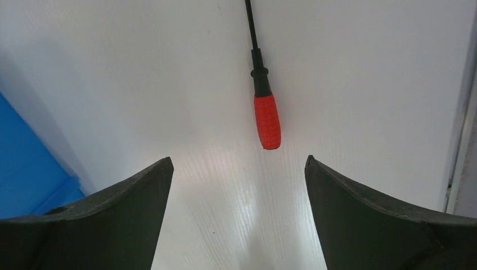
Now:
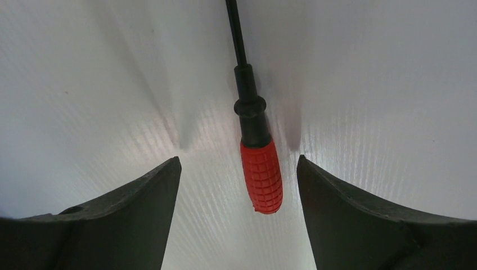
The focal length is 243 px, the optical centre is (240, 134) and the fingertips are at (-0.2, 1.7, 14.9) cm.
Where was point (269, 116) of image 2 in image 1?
[271, 81]
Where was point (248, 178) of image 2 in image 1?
[258, 118]
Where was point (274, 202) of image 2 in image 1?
[275, 138]
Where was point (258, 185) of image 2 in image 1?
[265, 123]
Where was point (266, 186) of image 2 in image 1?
[270, 124]
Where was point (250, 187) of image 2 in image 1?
[259, 125]
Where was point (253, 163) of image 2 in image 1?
[262, 107]
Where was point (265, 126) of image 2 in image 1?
[268, 84]
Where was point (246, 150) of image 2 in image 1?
[257, 99]
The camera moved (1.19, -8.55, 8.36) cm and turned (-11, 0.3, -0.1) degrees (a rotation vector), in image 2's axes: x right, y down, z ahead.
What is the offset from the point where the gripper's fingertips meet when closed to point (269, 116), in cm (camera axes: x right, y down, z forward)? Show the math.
Match in image 1: (271, 81)
Lens distortion: small
Without the rotation = (271, 81) rotated by (11, -0.3, 0.1) degrees = (272, 29)
Disparity in y = 29 - 116 = -87 px
Pixels from centre = 29 - 134 = -105 px
Depth = (focal length * move down - pixels from centre * move ahead) / disparity = (243 * (-8.55) - (-105) * 8.36) / (-87) = (-2077.65 - (-877.8)) / (-87) = -1199.85 / (-87) = 13.8 cm
Right of the camera = (x - centre x) * depth / focal length = (269 - 240) * 13.8 / 243 = 1.6 cm
Down from the camera = (y - centre y) * depth / focal length = (116 - 134) * 13.8 / 243 = -1.0 cm
Offset = (right, down, depth) - fingertips = (1.6, -1.0, 13.8) - (-0.2, 1.7, 14.9) = (1.8, -2.7, -1.1) cm
Would closing now pinch that exact spot? no
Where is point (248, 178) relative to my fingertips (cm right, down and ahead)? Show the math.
Match in image 1: (258, 118)
Lens distortion: small
Without the rotation = (258, 118) rotated by (11, -0.3, 0.1) degrees = (257, 70)
Disparity in y = 70 - 178 = -108 px
Pixels from centre = 70 - 134 = -64 px
Depth = (focal length * move down - pixels from centre * move ahead) / disparity = (243 * (-8.55) - (-64) * 8.36) / (-108) = (-2077.65 - (-535.04)) / (-108) = -1542.61 / (-108) = 14.3 cm
Right of the camera = (x - centre x) * depth / focal length = (248 - 240) * 14.3 / 243 = 0.5 cm
Down from the camera = (y - centre y) * depth / focal length = (178 - 134) * 14.3 / 243 = 2.6 cm
Offset = (right, down, depth) - fingertips = (0.5, 2.6, 14.3) - (-0.2, 1.7, 14.9) = (0.7, 0.9, -0.6) cm
Would closing now pinch that exact spot? yes
